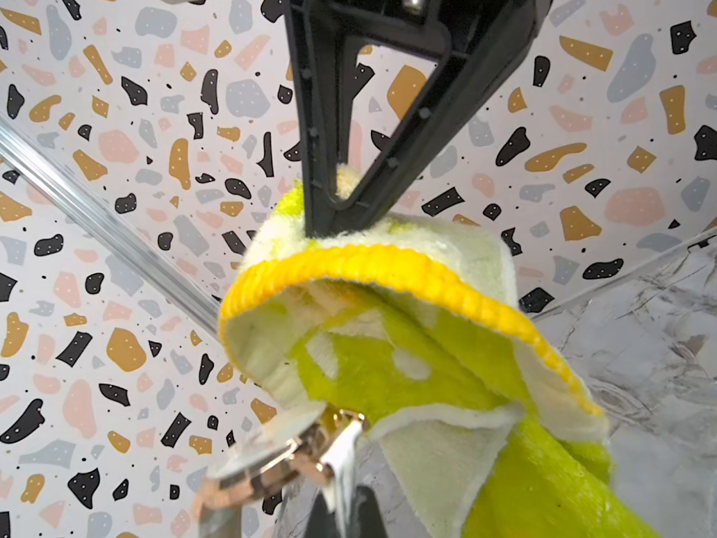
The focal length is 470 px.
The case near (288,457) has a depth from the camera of 3.7 inches.
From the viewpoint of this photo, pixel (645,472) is 16.0 inches away.
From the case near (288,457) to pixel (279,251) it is 2.4 inches.
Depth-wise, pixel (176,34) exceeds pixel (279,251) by 16.5 inches.
